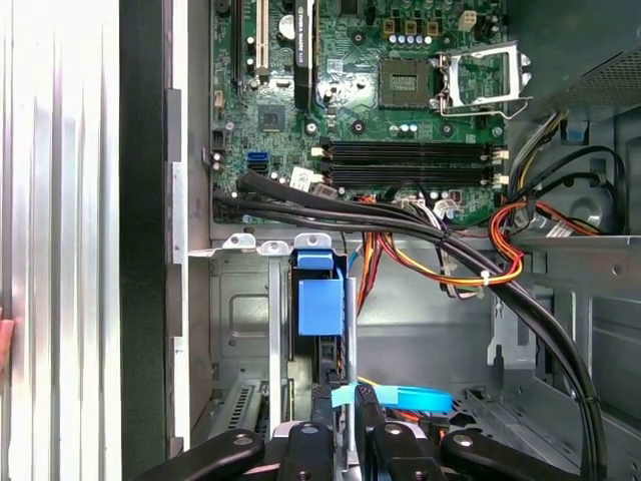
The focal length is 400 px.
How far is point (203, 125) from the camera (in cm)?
30.4
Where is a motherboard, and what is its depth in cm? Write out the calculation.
Pixel: (333, 95)
Edge pixels: (211, 111), (490, 111)
Span in pixels = 490 − 211 = 279 px
Real span ≈ 23.0 cm
Distance from the camera = focal length × real span ÷ span in pixels = 400 × 23.0 ÷ 279 = 33.0 cm
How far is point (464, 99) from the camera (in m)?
0.331
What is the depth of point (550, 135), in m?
0.320
